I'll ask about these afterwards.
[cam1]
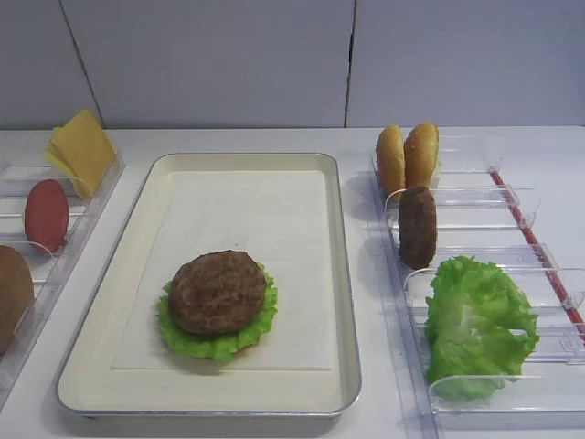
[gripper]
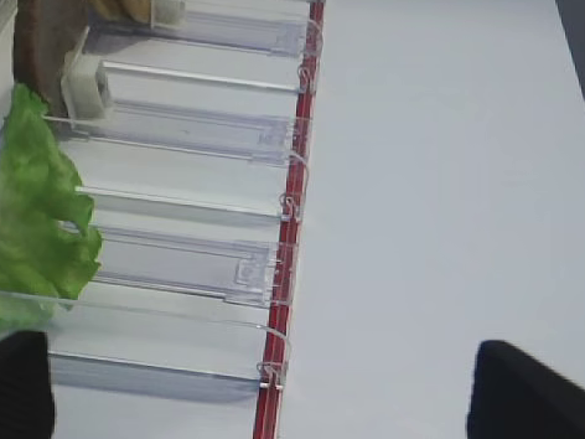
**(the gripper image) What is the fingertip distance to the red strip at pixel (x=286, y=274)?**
approx. 0.215m

